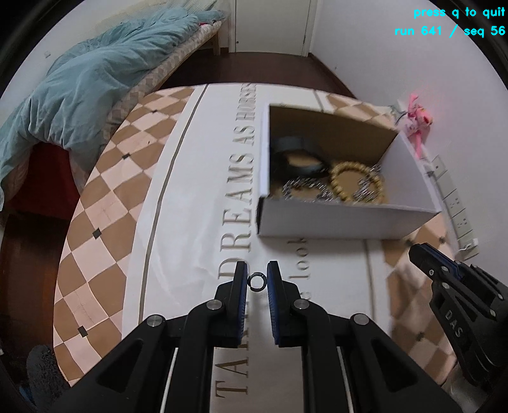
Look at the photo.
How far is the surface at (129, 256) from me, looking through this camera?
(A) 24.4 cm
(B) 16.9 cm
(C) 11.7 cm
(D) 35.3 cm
(B)
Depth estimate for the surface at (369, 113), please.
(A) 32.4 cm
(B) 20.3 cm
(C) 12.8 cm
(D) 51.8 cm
(A)
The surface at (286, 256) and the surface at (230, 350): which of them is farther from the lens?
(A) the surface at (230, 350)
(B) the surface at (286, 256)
(B)
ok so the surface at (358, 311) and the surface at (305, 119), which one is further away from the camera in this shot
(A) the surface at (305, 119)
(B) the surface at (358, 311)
(A)
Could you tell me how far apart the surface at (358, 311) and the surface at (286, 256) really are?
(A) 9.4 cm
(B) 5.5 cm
(A)
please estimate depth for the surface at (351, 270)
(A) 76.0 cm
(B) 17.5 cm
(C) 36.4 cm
(B)
